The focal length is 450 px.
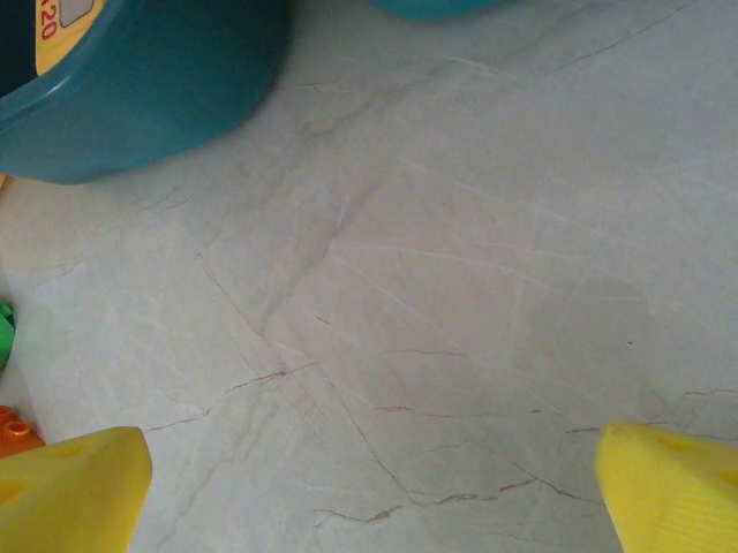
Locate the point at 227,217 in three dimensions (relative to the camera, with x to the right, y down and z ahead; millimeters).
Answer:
(-51, -23, 169)

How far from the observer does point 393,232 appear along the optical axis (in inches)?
5.53

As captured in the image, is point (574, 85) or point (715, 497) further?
point (574, 85)

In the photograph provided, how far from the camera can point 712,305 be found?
0.105m

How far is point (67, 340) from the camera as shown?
202mm

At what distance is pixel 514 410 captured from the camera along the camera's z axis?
0.121 metres

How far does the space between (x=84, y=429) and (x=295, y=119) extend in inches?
6.18

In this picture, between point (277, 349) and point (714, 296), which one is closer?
point (714, 296)

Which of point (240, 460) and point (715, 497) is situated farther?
point (240, 460)

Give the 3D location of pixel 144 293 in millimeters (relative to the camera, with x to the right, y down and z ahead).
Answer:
(-89, 6, 184)

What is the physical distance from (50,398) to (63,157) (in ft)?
0.376

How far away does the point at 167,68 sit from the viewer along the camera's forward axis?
0.405ft

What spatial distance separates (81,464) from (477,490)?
96 mm

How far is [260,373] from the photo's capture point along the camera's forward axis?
156 millimetres

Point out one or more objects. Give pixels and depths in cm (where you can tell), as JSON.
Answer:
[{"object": "teal bin wall", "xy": [138, 82], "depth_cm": 12.1}, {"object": "orange lego", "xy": [12, 431]}]

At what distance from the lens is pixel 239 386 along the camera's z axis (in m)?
0.160

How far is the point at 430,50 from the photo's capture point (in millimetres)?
141

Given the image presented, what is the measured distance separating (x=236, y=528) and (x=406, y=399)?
0.078m
